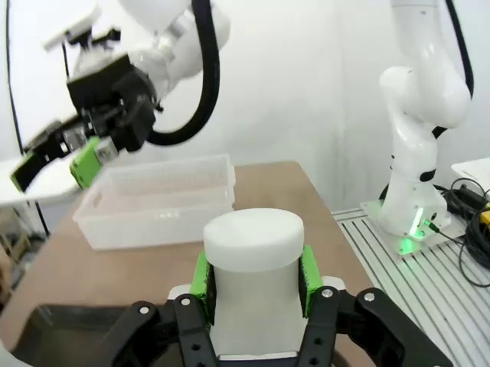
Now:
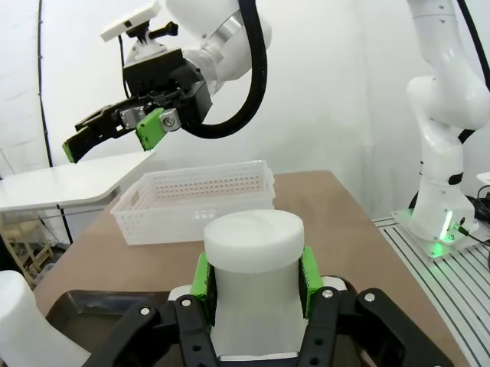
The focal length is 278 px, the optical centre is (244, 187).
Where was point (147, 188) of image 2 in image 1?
[110, 186]
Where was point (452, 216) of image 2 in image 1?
[423, 213]
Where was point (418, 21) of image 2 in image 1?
[397, 10]
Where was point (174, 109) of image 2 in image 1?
[110, 139]
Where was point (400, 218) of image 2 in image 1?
[370, 210]
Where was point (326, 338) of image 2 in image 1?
on the gripper
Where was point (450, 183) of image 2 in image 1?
[421, 179]
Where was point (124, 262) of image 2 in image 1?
[89, 269]
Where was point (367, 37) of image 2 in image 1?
[343, 20]
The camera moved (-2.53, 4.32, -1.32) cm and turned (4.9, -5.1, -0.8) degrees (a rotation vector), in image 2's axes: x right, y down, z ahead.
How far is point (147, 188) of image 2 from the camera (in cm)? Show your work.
Same point in image 1: (110, 186)
Lens distortion: too large to triangulate
Depth ≈ 61.6 cm
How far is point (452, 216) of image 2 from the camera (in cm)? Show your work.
Same point in image 1: (423, 213)
Lens distortion: too large to triangulate
Depth ≈ 54.0 cm
